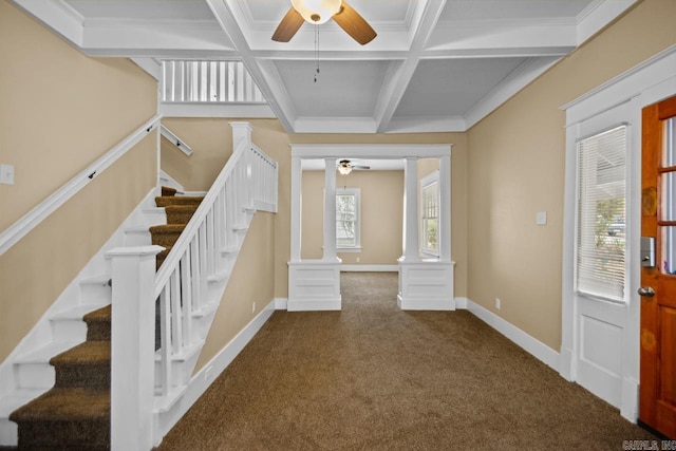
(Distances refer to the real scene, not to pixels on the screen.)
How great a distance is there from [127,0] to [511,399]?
399cm

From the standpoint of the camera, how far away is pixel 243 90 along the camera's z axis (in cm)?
457

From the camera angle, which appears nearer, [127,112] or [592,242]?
[592,242]

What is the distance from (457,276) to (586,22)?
10.8 feet

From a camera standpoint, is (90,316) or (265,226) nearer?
(90,316)

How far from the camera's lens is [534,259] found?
3045 mm

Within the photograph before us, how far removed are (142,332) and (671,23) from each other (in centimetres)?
341

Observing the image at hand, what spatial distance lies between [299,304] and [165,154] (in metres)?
2.89

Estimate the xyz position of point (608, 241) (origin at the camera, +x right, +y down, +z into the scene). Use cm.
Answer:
(193, 11, 221)

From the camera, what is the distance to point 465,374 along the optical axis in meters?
2.63

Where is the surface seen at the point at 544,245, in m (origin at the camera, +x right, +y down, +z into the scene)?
(1.93, 0.19, 2.90)

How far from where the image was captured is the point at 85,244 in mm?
2447

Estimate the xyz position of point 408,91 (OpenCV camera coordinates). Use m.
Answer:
(0.83, -1.59, 3.68)

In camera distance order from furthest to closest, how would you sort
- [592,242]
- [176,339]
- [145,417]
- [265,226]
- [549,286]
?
1. [265,226]
2. [549,286]
3. [592,242]
4. [176,339]
5. [145,417]

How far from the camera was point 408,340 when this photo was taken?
3.41 metres

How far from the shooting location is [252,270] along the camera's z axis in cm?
355

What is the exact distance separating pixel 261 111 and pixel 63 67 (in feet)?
8.13

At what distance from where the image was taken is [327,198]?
4.68 m

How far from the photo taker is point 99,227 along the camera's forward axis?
260cm

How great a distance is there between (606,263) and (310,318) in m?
3.19

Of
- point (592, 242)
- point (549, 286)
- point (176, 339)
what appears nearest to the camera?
point (176, 339)

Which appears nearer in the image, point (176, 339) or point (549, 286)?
point (176, 339)

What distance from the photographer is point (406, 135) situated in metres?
4.72
